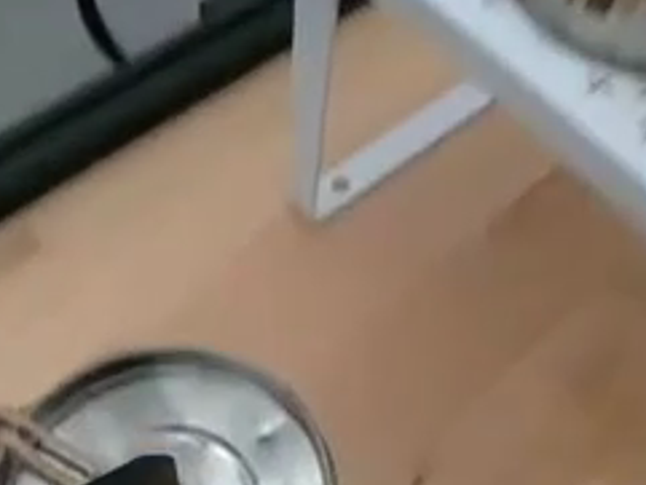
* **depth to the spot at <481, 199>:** 34.3 centimeters
